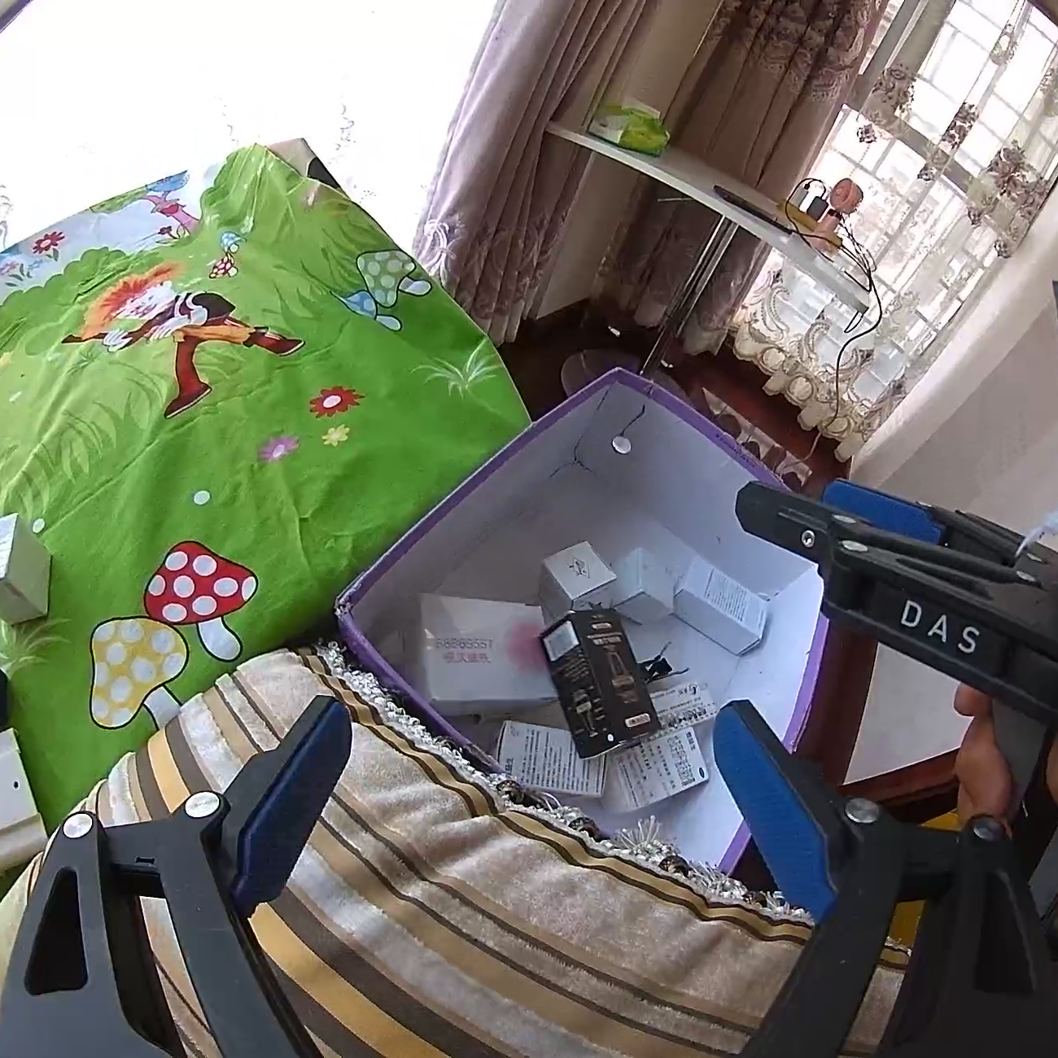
Q: how wide the black carton is?
A: 26 cm
B: 6 cm
C: 12 cm
A: B
Q: What's the distance from my viewpoint to the purple-rimmed white box?
A: 18 cm
B: 31 cm
C: 11 cm
D: 52 cm
A: B
Q: quick check: the green cartoon cloth or the striped cushion closer to cam?
A: the striped cushion
B: the green cartoon cloth
A: A
Q: what is distance of the black carton to the camera
A: 29 cm
B: 61 cm
A: A
